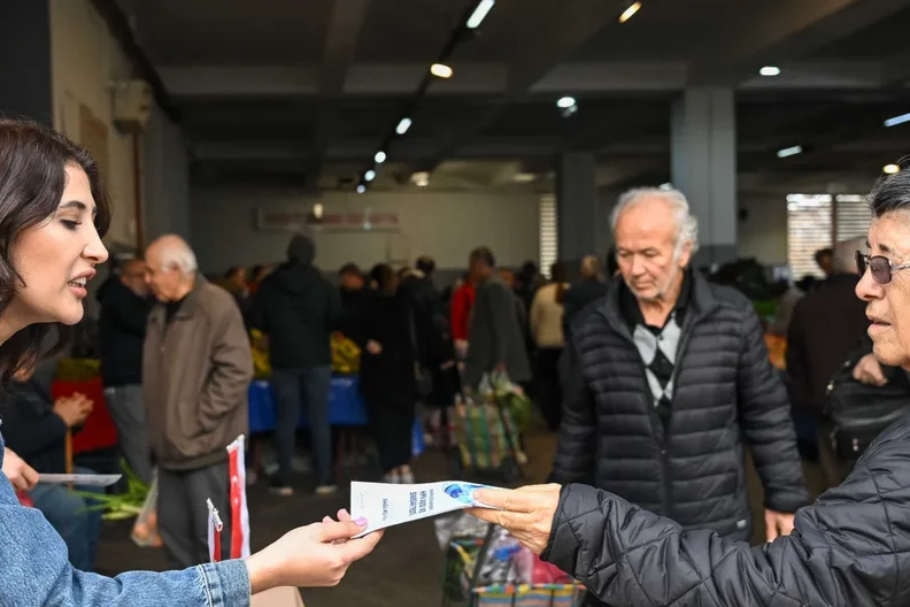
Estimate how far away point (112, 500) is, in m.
5.350
